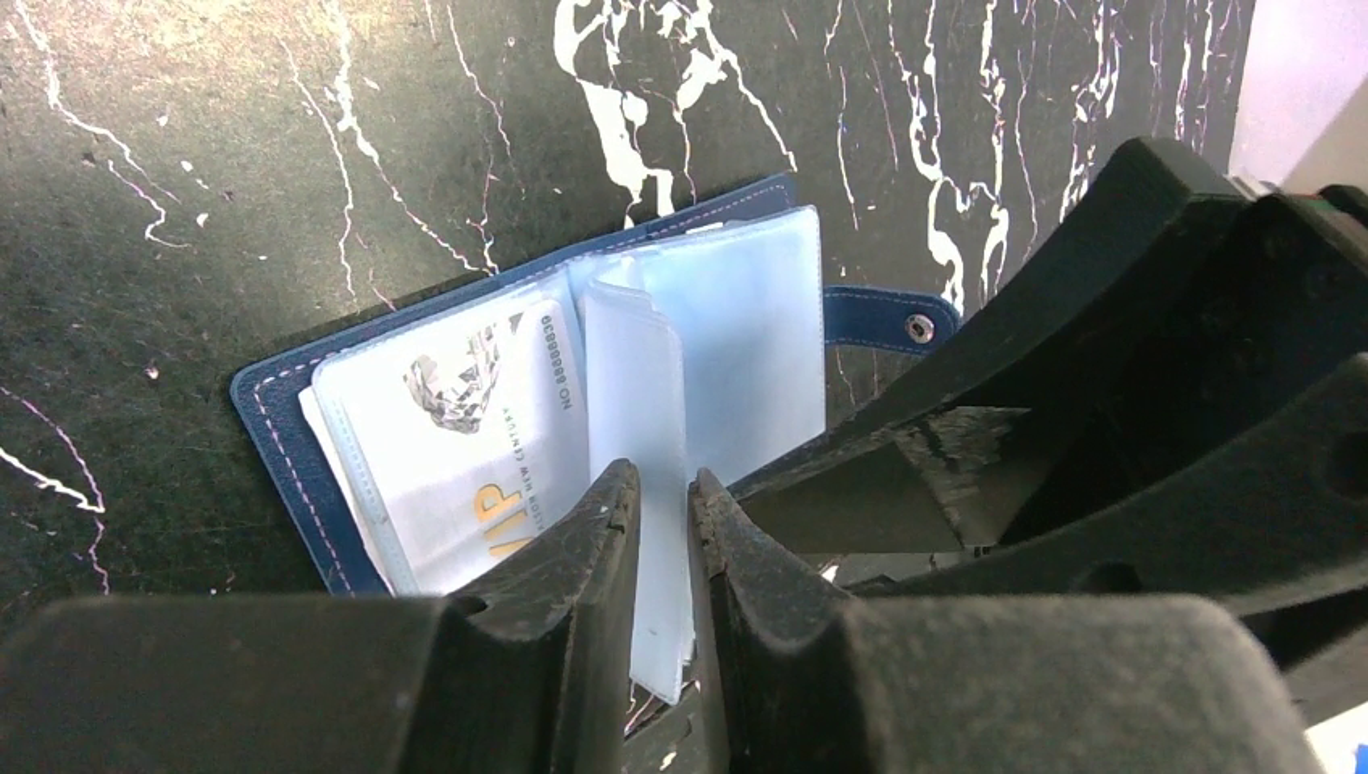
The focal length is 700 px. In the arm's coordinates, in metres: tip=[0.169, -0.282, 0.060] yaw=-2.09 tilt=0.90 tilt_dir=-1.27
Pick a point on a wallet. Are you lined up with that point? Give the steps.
Wallet: at (629, 350)
Where the gripper would land if lowered straight down: (660, 476)
Gap right in the picture ≈ 0.002 m
Gap up in the picture ≈ 0.024 m
Picture right, in the arm's axes = (cos(yaw), sin(yaw)) = (cos(-2.09), sin(-2.09)) = (-0.496, -0.868)
Picture up, in the arm's axes = (-sin(yaw), cos(yaw)) = (0.868, -0.496)
Move = gap right · picture right + gap up · picture up = 0.002 · (-0.496, -0.868) + 0.024 · (0.868, -0.496) = (0.020, -0.014) m
New position = tip + move = (0.169, -0.282) + (0.020, -0.014) = (0.189, -0.296) m
Length of the move = √(0.020² + (-0.014)²) = 0.024 m
Lined up (within 0.02 m)? 0.024 ≥ 0.02, so no
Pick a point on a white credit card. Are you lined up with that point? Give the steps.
White credit card: at (454, 415)
Where the gripper would land if lowered straight down: (660, 476)
Gap right in the picture ≈ -0.031 m
Gap up in the picture ≈ 0.011 m
Picture right, in the arm's axes = (cos(yaw), sin(yaw)) = (cos(-2.09), sin(-2.09)) = (-0.496, -0.868)
Picture up, in the arm's axes = (-sin(yaw), cos(yaw)) = (0.868, -0.496)
Move = gap right · picture right + gap up · picture up = -0.031 · (-0.496, -0.868) + 0.011 · (0.868, -0.496) = (0.025, 0.021) m
New position = tip + move = (0.169, -0.282) + (0.025, 0.021) = (0.194, -0.261) m
Length of the move = √(0.025² + 0.021²) = 0.033 m
Lined up (within 0.02 m)? 0.033 ≥ 0.02, so no
